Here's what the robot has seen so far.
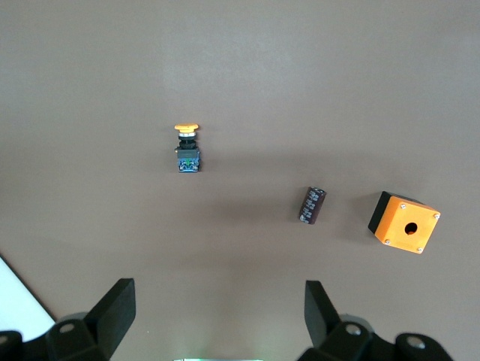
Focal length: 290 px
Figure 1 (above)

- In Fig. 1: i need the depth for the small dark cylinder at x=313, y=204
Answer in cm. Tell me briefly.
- About 50.3 cm from the camera.
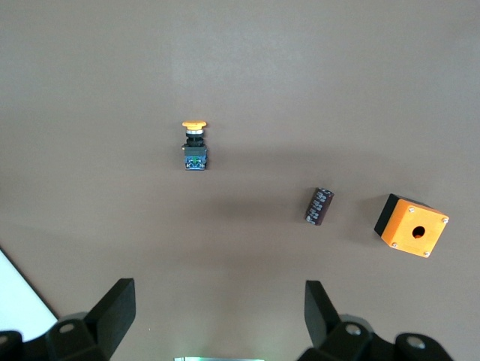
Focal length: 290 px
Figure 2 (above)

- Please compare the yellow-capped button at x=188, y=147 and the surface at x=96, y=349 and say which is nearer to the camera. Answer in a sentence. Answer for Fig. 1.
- The surface at x=96, y=349 is closest.
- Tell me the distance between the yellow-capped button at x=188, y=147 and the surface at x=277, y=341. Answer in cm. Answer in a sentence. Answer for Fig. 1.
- My estimate is 45.5 cm.
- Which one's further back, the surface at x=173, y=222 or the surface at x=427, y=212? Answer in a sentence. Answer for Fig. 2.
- That's the surface at x=173, y=222.
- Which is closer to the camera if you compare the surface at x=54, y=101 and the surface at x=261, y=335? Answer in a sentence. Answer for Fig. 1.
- The surface at x=54, y=101 is in front.
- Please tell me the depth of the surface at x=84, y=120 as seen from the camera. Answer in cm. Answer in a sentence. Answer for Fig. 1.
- Its depth is about 49.6 cm.
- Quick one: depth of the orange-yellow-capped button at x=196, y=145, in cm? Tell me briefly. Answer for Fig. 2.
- About 47.7 cm.
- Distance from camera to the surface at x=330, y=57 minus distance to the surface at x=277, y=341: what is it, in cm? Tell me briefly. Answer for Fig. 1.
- Estimated -15.8 cm.
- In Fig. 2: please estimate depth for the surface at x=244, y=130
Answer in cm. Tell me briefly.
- Looks like 49.0 cm.
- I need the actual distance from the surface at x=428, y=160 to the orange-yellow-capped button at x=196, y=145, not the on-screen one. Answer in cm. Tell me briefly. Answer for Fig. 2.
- 40.1 cm or so.
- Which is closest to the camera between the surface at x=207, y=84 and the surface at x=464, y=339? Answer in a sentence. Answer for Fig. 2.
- That's the surface at x=207, y=84.
